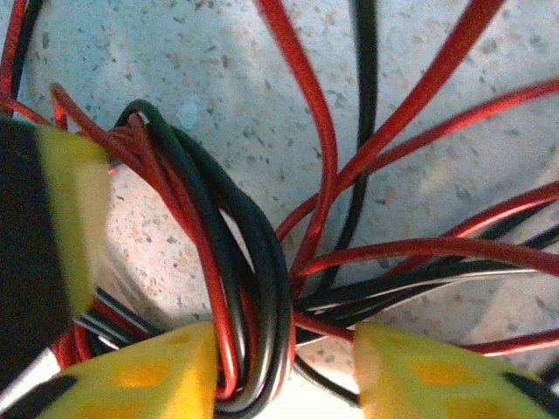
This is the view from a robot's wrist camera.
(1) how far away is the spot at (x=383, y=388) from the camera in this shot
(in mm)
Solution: 69 mm.
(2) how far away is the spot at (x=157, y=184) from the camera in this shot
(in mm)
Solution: 78 mm.
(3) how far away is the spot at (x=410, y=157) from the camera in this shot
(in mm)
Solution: 88 mm.
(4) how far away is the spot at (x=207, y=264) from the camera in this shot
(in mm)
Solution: 73 mm.
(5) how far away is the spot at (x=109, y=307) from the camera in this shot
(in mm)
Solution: 113 mm.
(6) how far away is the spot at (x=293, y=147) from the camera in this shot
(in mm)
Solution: 97 mm.
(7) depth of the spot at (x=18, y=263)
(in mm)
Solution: 50 mm.
